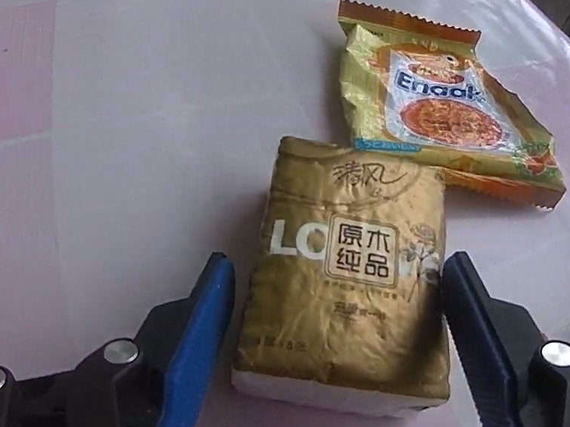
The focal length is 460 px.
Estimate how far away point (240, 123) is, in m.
0.175
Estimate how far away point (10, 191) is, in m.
0.130
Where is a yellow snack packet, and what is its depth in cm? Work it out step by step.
Position in the image: (417, 90)
Edges: (340, 73), (545, 129)
Span in pixels = √((545 − 340)² + (129 − 73)²) = 213 px
Physical span ≈ 9.1 cm
Depth = focal length × physical span ÷ span in pixels = 460 × 9.1 ÷ 213 = 19.7 cm
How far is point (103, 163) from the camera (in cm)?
14.8
